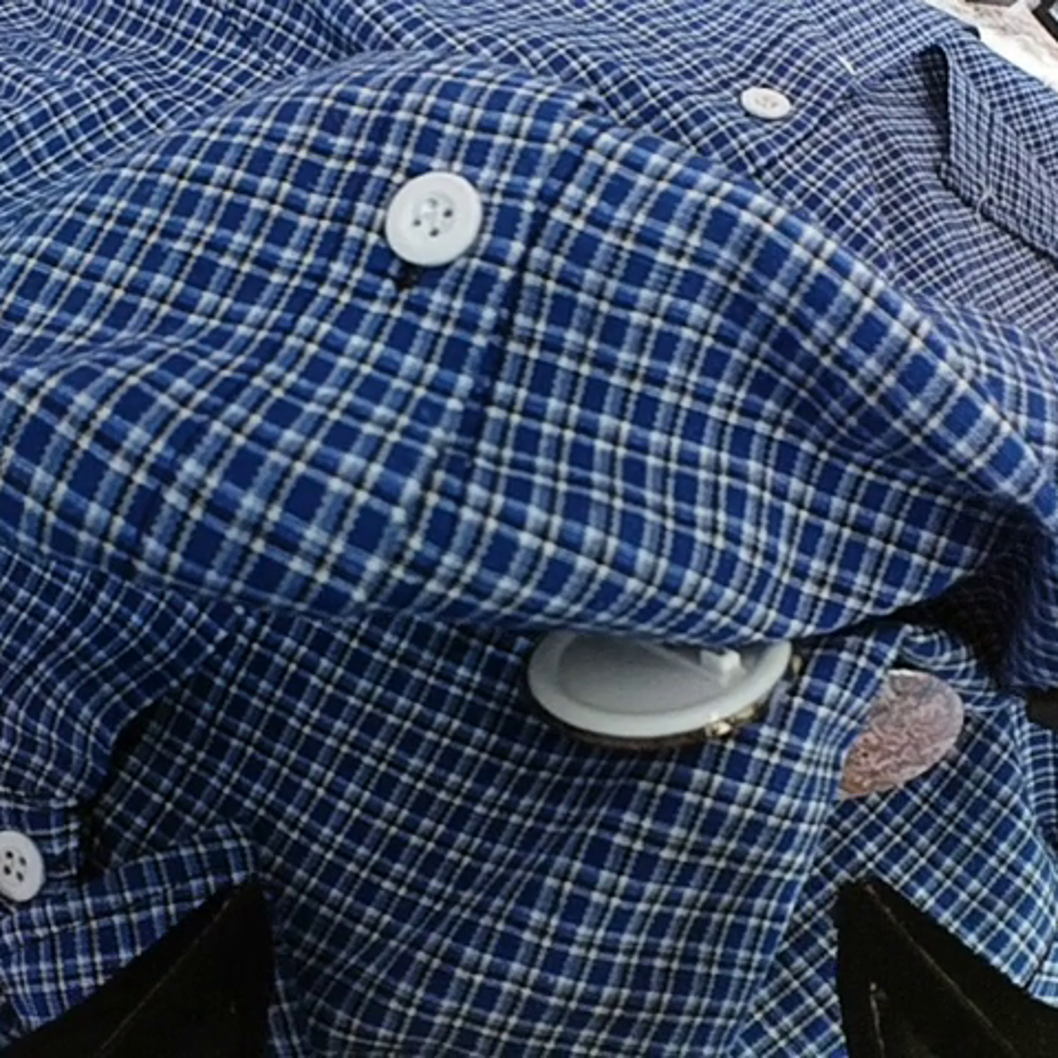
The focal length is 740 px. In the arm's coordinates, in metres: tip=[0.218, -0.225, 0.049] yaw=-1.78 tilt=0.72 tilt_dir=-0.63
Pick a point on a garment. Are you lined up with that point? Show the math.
Garment: at (219, 508)
Where the gripper would land if lowered straight down: (541, 919)
Error right in the image ~ -0.041 m
Error up in the image ~ 0.051 m
Image right, in the arm's axes = (cos(yaw), sin(yaw)) = (cos(-1.78), sin(-1.78)) = (-0.208, -0.978)
Image up, in the arm's axes = (-sin(yaw), cos(yaw)) = (0.978, -0.208)
Move = error right * image right + error up * image up = -0.041 * (-0.208, -0.978) + 0.051 * (0.978, -0.208) = (0.058, 0.029) m
New position = tip + move = (0.218, -0.225) + (0.058, 0.029) = (0.276, -0.196) m
Length of the move = sqrt(0.058**2 + 0.029**2) = 0.065 m
Lined up (within 0.02 m)? 0.065 >= 0.02, so no
